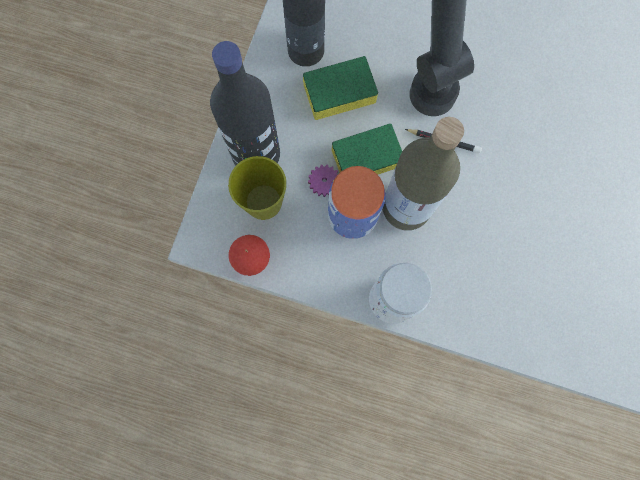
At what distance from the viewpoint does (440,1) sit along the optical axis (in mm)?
722

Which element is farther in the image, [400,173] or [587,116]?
[587,116]

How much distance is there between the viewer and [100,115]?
1920 mm

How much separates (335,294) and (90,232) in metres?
1.22

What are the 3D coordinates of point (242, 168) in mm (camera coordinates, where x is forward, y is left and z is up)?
(829, 109, 101)

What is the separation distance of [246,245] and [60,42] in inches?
60.27

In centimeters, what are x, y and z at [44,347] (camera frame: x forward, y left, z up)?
(176.6, 82.9, -32.3)

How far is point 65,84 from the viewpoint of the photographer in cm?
194.2

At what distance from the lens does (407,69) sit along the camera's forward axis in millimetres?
947

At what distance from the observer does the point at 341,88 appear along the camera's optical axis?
2.957 ft

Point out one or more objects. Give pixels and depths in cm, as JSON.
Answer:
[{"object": "cup", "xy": [258, 186], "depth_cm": 90.2}, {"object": "bottle", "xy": [424, 176], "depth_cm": 68.5}]

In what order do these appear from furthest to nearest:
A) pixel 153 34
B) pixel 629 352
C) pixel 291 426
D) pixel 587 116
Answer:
pixel 153 34 > pixel 291 426 > pixel 587 116 > pixel 629 352

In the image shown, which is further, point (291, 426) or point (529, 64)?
point (291, 426)

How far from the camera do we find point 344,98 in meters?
0.90

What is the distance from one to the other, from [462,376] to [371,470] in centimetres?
38.2

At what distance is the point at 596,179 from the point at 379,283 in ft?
1.36

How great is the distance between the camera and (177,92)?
193.7cm

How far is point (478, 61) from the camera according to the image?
950 millimetres
